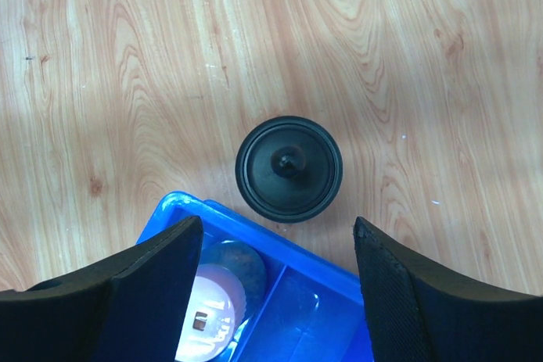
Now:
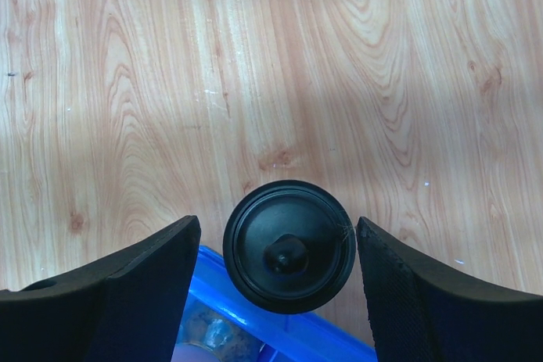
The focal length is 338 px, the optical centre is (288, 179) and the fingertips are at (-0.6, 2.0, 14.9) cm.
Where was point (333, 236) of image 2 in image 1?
[324, 158]
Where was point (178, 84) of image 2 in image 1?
[181, 60]
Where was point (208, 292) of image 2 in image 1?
[222, 220]
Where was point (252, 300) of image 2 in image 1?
[262, 214]
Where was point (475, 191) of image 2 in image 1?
[445, 141]
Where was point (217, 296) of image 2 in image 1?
[229, 223]
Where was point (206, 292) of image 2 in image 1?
[221, 220]
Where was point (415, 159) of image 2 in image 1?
[393, 116]
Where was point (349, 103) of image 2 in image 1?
[333, 70]
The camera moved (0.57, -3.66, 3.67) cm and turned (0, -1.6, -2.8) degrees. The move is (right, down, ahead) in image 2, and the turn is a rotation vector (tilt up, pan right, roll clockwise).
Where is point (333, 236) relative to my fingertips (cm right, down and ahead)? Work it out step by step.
Match in image 1: (324, 158)
Lens distortion: small
Corrected for the turn = (324, 158) rotated by (0, 1.6, 2.8) degrees = (335, 160)
Shift in y = 160 − 236 = -76 px
Pixels from centre = 160 − 179 = -19 px
Depth = (focal length × move down − pixels from centre × move ahead) ÷ shift = (338 × (-3.66) − (-19) × 3.67) ÷ (-76) = (-1237.08 − (-69.73)) ÷ (-76) = -1167.35 ÷ (-76) = 15.4 cm
Right of the camera = (x − centre x) × depth ÷ focal length = (333 − 288) × 15.4 ÷ 338 = 2.1 cm
Down from the camera = (y − centre y) × depth ÷ focal length = (236 − 179) × 15.4 ÷ 338 = 2.6 cm
From the fingertips = (right, down, depth) − fingertips = (2.1, 2.6, 15.4) − (-0.6, 2.0, 14.9) = (2.7, 0.6, 0.5) cm
Is that point where the fingertips would close? maybe
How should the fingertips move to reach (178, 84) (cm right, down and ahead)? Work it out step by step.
Match in image 1: (181, 60)
Lens distortion: small
Corrected for the turn = (181, 60) rotated by (0, 1.6, 2.8) degrees = (197, 56)
Shift in y = 56 − 84 = -28 px
Pixels from centre = 56 − 179 = -123 px
Depth = (focal length × move down − pixels from centre × move ahead) ÷ shift = (338 × (-3.66) − (-123) × 3.67) ÷ (-28) = (-1237.08 − (-451.41)) ÷ (-28) = -785.67 ÷ (-28) = 28.1 cm
Right of the camera = (x − centre x) × depth ÷ focal length = (178 − 288) × 28.1 ÷ 338 = -9.1 cm
Down from the camera = (y − centre y) × depth ÷ focal length = (84 − 179) × 28.1 ÷ 338 = -7.9 cm
From the fingertips = (right, down, depth) − fingertips = (-9.1, -7.9, 28.1) − (-0.6, 2.0, 14.9) = (-8.5, -9.9, 13.2) cm
Is that point where the fingertips would close? no
